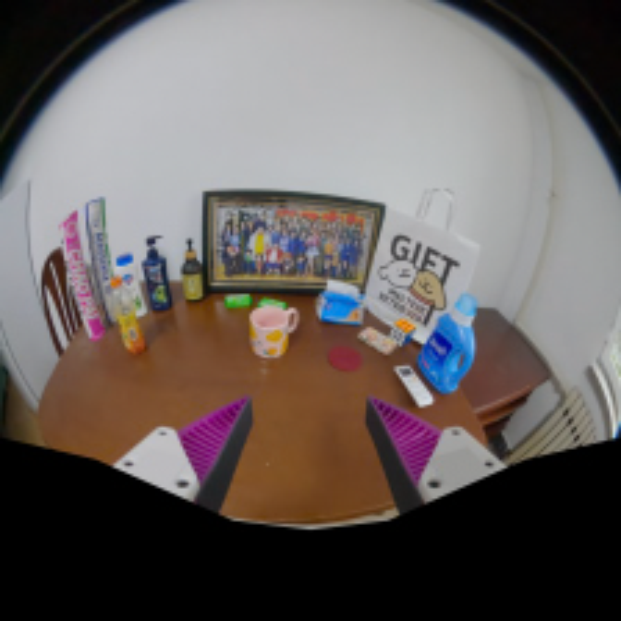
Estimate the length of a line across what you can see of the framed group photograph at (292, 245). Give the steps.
Actual size: about 32.6 cm
Endpoints: (291, 289), (294, 194)
Apparent size = sqrt((294 - 291)^2 + (289 - 194)^2) = 95 px
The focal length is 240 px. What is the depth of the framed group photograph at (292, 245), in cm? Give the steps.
Distance = focal length * actual size / apparent size = 240 * 32.6 / 95 = 82.4 cm
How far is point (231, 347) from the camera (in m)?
0.59
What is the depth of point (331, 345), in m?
0.66
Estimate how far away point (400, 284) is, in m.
0.70
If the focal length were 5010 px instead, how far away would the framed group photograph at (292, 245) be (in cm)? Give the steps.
Distance = focal length * actual size / apparent size = 5010 * 32.6 / 95 = 1719.2 cm
